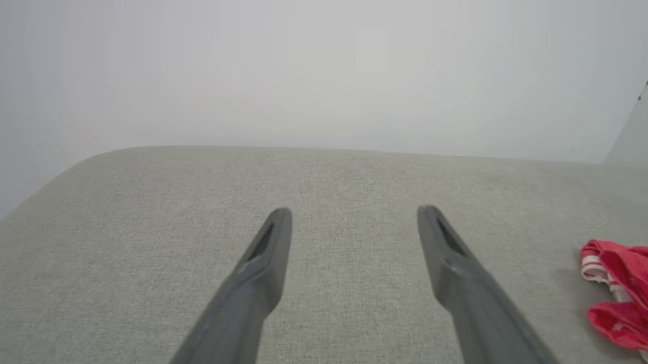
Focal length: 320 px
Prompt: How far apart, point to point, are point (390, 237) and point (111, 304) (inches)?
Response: It's about 8.9 in.

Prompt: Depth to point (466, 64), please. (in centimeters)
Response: Somewhere near 56.6 cm.

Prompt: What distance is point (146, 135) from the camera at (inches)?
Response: Roughly 24.4 in.

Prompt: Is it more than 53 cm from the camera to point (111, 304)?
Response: no

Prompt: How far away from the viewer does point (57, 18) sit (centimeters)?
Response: The depth is 51.4 cm.

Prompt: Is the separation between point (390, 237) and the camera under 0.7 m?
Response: yes

